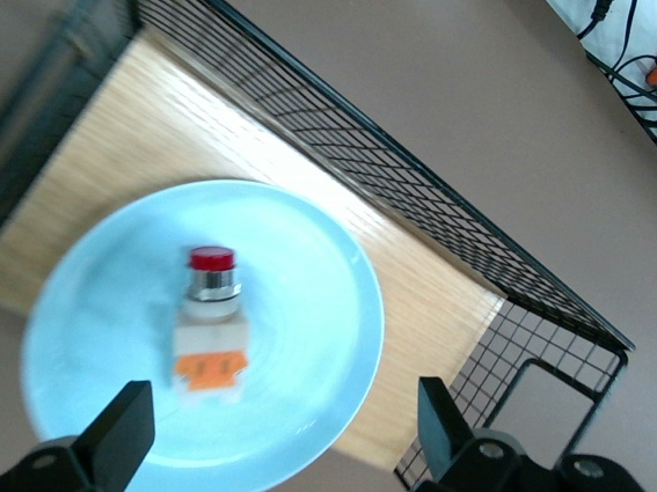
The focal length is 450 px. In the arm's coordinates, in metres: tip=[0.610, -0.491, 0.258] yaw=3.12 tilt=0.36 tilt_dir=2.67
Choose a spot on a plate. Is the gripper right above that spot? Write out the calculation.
Plate: pixel (100, 327)
Where the gripper would land: (241, 289)
Offset right in the picture ≈ -0.079 m
Offset up in the picture ≈ -0.017 m
Picture right, in the arm's axes = (cos(yaw), sin(yaw)) = (cos(3.12), sin(3.12)) = (-1.000, 0.022)
Picture up, in the arm's axes = (-sin(yaw), cos(yaw)) = (-0.022, -1.000)
Move = offset right · picture right + offset up · picture up = -0.079 · (-1.000, 0.022) + (-0.017) · (-0.022, -1.000) = (0.079, 0.015) m
Goal = tip + move = (0.610, -0.491) + (0.079, 0.015) = (0.689, -0.476) m
Length of the move = √(0.079² + 0.015²) = 0.080 m
Lined up (within 0.02 m)? 0.080 ≥ 0.02, so no
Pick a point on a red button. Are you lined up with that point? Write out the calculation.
Red button: pixel (211, 259)
Where the gripper would land: (241, 289)
Offset right in the picture ≈ -0.015 m
Offset up in the picture ≈ 0.020 m
Picture right, in the arm's axes = (cos(yaw), sin(yaw)) = (cos(3.12), sin(3.12)) = (-1.000, 0.022)
Picture up, in the arm's axes = (-sin(yaw), cos(yaw)) = (-0.022, -1.000)
Move = offset right · picture right + offset up · picture up = -0.015 · (-1.000, 0.022) + 0.020 · (-0.022, -1.000) = (0.015, -0.020) m
Goal = tip + move = (0.610, -0.491) + (0.015, -0.020) = (0.625, -0.511) m
Length of the move = √(0.015² + (-0.020)²) = 0.025 m
Lined up (within 0.02 m)? 0.025 ≥ 0.02, so no
